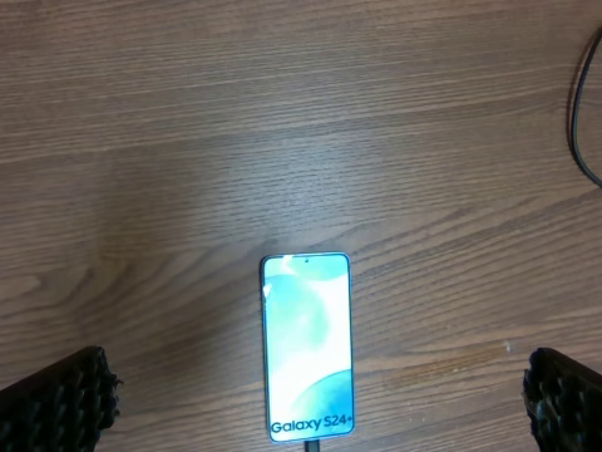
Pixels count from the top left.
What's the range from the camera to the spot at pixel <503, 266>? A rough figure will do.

0.38 m

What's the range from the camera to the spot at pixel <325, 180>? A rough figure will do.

0.35 m

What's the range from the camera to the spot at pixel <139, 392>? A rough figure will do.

0.33 m

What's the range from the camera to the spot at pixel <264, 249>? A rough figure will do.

0.35 m

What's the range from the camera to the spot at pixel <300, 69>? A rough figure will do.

0.35 m

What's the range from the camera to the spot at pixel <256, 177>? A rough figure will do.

0.34 m

